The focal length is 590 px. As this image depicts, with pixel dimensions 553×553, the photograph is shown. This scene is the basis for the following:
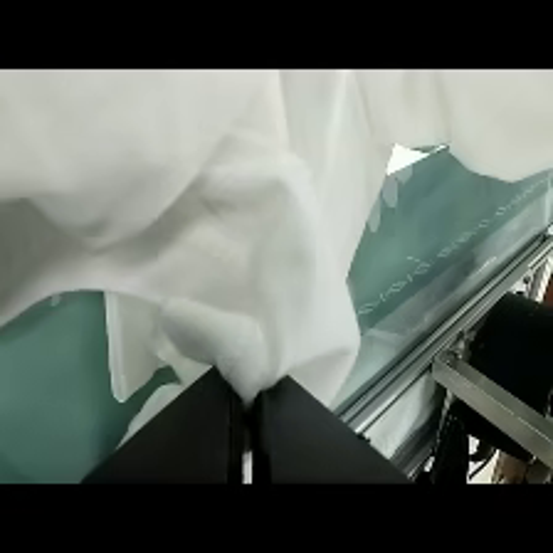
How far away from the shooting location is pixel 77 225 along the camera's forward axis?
7.24 inches

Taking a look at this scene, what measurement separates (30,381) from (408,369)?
30.4 centimetres

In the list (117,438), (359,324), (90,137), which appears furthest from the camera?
(359,324)

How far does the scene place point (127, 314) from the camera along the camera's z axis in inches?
8.13

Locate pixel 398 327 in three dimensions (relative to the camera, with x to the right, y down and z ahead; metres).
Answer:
(0.098, 0.029, 0.413)

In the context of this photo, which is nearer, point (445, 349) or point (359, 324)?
point (359, 324)

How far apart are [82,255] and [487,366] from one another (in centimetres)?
39.4

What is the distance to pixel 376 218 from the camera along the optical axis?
336 mm

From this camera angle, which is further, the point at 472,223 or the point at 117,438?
the point at 472,223

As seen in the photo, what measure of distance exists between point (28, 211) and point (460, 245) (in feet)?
1.150

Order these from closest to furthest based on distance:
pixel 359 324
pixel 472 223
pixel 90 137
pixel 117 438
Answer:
pixel 90 137, pixel 117 438, pixel 359 324, pixel 472 223

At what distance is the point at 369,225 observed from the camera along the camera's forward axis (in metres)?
0.333

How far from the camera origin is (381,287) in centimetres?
37.1

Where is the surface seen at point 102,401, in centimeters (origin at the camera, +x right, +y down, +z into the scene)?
(-5.8, 4.3, 22.0)

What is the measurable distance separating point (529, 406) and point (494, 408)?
0.045 m

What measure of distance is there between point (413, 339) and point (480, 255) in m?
0.104

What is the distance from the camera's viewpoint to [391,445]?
0.474 metres

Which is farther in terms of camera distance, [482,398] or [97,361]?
[482,398]

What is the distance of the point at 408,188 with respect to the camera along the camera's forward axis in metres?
0.354

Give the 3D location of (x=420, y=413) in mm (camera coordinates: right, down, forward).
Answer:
(137, 107, 497)

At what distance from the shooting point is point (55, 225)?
0.181 m

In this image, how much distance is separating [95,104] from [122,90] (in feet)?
0.033

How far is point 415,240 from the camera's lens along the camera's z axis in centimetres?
38.6
